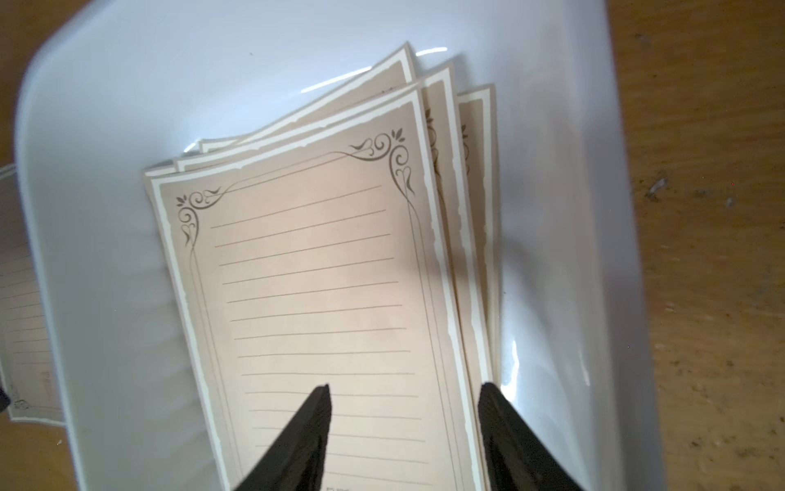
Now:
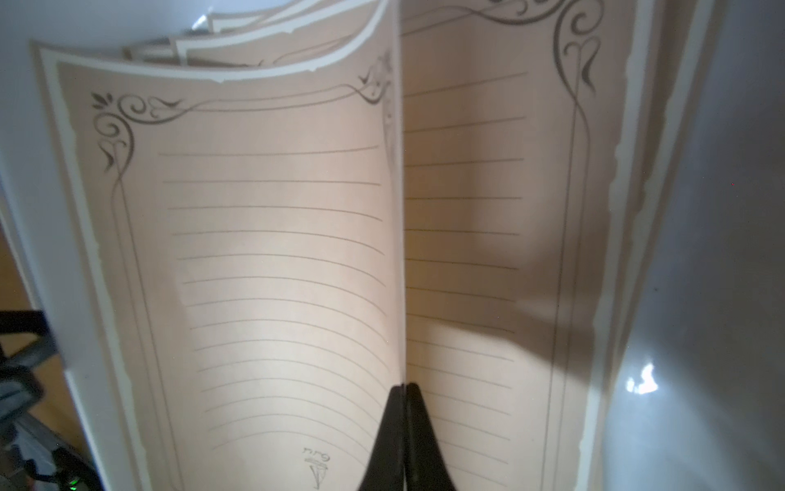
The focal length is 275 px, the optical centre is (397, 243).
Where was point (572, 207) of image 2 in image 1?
[421, 260]
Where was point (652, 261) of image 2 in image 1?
[468, 287]
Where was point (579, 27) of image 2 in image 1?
[400, 161]
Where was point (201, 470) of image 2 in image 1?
out of view
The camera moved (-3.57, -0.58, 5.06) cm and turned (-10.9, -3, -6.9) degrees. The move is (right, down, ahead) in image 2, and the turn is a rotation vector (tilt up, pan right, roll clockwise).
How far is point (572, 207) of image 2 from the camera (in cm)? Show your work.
Match in image 1: (421, 260)
Lens distortion: small
With the camera's turn undone = (421, 260) rotated by (10.9, 3, 6.9) degrees = (437, 211)
Shift in x = 437 - 572 = -135 px
Pixels from centre = 437 - 397 = 40 px
Depth = (focal length * move right - pixels from centre * move ahead) / shift = (275 * (-3.57) - 40 * 5.06) / (-135) = (-981.75 - 202.4) / (-135) = -1184.15 / (-135) = 8.8 cm
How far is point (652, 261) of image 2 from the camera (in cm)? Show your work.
Match in image 1: (468, 287)
Lens distortion: small
With the camera's turn undone = (468, 287) rotated by (10.9, 3, 6.9) degrees = (480, 244)
Shift in x = 480 - 652 = -172 px
Pixels from centre = 480 - 397 = 83 px
Depth = (focal length * move right - pixels from centre * move ahead) / shift = (275 * (-3.57) - 83 * 5.06) / (-172) = (-981.75 - 419.98) / (-172) = -1401.73 / (-172) = 8.1 cm
